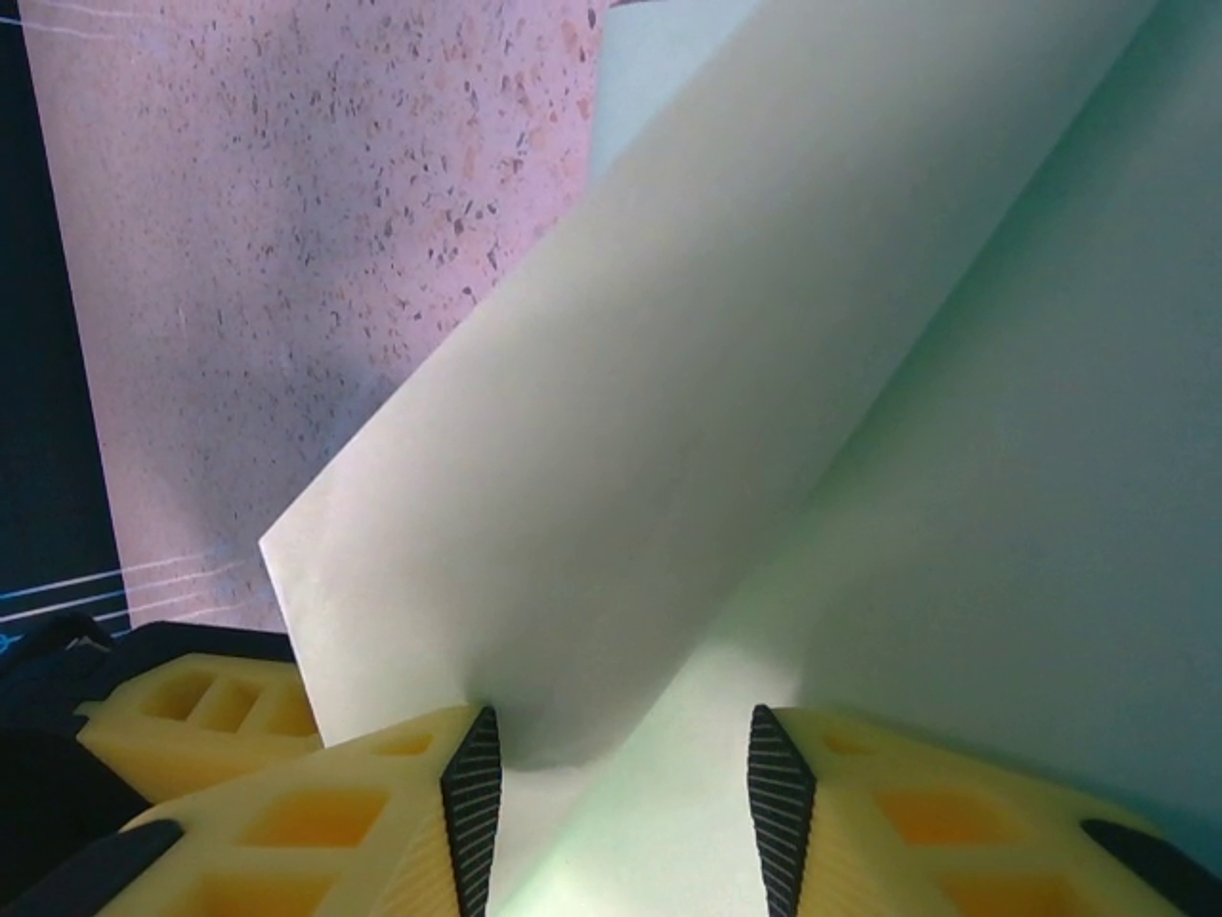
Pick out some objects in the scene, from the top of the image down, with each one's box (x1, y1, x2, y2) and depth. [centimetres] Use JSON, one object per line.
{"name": "white paper sheet", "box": [262, 0, 1151, 902], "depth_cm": 9.0}
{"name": "white paper sheet", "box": [512, 0, 1222, 917], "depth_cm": 7.2}
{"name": "white paper sheet", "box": [588, 0, 762, 183], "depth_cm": 9.5}

